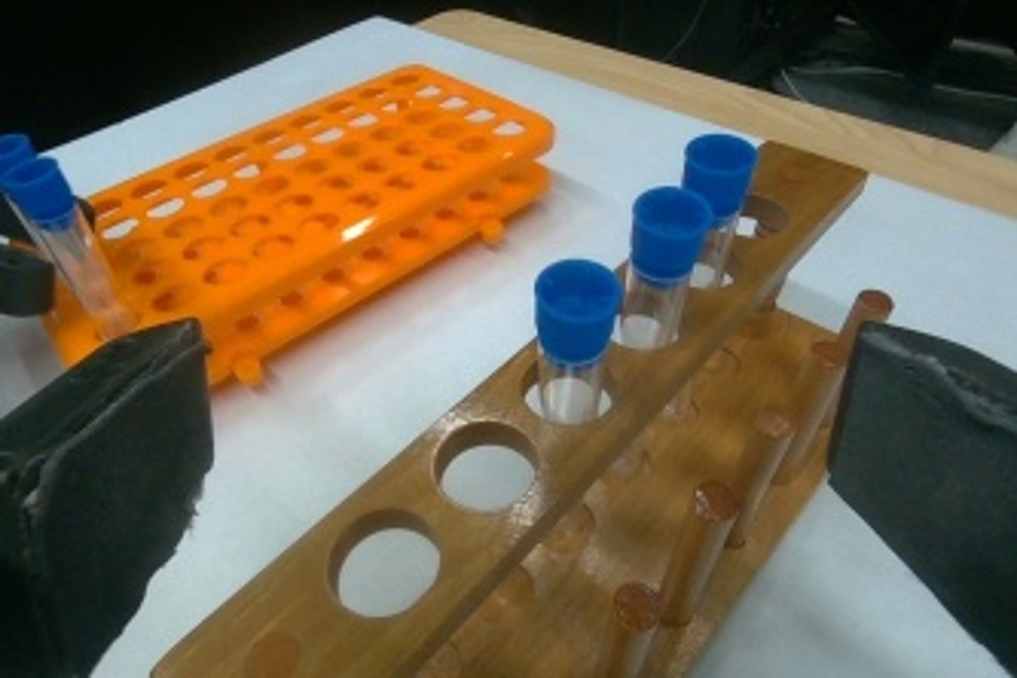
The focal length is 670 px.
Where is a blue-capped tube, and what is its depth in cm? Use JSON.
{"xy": [578, 291], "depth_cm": 13.0}
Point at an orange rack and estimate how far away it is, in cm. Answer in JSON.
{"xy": [255, 236], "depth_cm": 28.4}
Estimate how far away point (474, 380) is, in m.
0.278
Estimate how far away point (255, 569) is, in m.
0.225
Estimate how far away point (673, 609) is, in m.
0.177
